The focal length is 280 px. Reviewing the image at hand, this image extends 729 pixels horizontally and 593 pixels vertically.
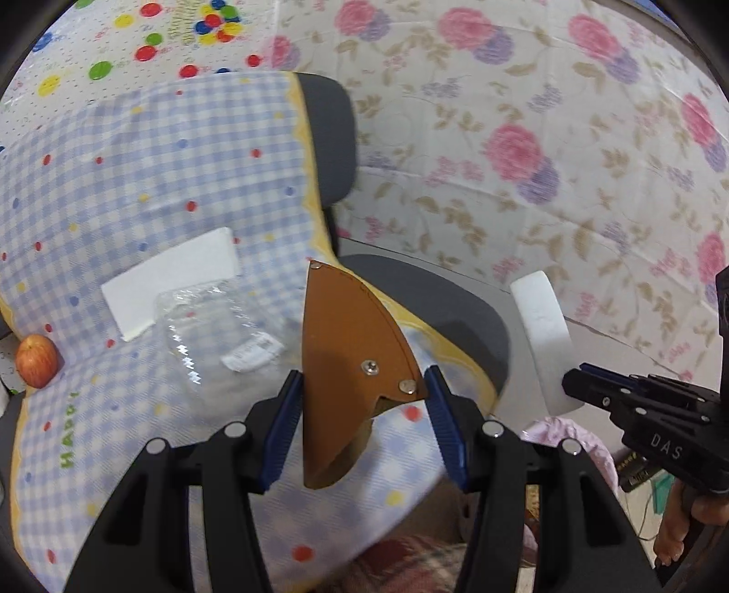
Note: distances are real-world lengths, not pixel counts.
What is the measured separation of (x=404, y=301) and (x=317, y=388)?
27.5 centimetres

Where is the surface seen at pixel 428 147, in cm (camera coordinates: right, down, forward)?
(12.8, -31.7, 48.2)

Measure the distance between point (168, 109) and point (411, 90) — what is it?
17.46 inches

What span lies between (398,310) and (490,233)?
0.293 m

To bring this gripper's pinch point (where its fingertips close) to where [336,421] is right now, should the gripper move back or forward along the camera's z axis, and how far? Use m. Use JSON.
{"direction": "back", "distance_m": 0.029}

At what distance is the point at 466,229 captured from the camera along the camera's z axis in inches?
20.66

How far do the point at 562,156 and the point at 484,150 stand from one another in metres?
0.150

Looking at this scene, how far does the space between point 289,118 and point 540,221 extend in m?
0.479

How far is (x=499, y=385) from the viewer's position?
0.906 ft

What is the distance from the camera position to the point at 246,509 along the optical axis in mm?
49

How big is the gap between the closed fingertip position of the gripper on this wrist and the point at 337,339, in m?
0.023

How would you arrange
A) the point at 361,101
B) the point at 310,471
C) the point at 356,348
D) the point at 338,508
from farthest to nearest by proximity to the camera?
the point at 361,101
the point at 338,508
the point at 356,348
the point at 310,471

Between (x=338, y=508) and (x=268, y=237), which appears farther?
(x=268, y=237)

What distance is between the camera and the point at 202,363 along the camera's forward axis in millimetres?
252

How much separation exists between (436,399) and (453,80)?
56.0 cm

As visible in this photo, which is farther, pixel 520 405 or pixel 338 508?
pixel 520 405

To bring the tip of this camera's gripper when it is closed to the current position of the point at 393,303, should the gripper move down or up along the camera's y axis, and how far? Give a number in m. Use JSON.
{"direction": "up", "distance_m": 0.040}

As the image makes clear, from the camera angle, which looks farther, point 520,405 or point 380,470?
point 520,405

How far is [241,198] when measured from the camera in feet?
1.213

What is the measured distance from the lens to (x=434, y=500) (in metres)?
0.546

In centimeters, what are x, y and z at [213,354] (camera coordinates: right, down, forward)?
(-16.0, 5.0, 26.6)

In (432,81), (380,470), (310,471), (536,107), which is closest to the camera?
(310,471)

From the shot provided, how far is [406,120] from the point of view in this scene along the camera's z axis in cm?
47.3

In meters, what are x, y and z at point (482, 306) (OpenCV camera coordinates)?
(0.169, -0.002, 0.375)

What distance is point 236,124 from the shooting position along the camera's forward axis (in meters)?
0.329

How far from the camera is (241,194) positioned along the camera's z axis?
0.368 meters

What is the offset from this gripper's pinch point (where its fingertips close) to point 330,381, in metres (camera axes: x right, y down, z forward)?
(-0.014, -0.004, -0.016)
